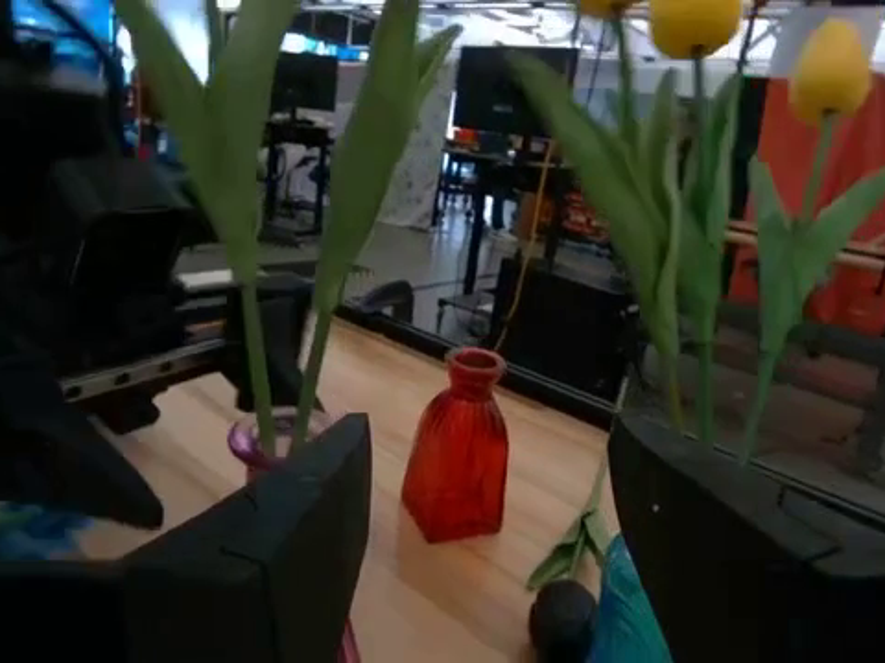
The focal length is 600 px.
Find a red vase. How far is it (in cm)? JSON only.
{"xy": [456, 476], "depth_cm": 35.8}
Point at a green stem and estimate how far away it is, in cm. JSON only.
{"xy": [828, 118], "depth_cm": 26.2}
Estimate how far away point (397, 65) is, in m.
0.16
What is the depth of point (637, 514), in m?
0.09
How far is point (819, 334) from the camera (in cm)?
282.0
